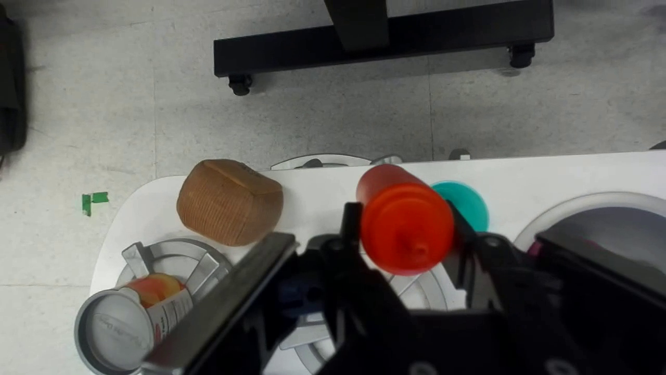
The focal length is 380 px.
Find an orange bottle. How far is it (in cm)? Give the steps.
Position in the image: (407, 245)
Edges: (361, 223), (452, 214)
Span in pixels = √((452 - 361)² + (223 - 214)²) = 91 px
Real span ≈ 3.4 cm
Distance = focal length · real span / span in pixels = 380 · 3.4 / 91 = 14.2 cm
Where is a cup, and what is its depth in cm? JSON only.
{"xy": [471, 205], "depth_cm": 25.1}
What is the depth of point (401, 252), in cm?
14.4
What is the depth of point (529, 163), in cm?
30.1
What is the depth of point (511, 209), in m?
0.303
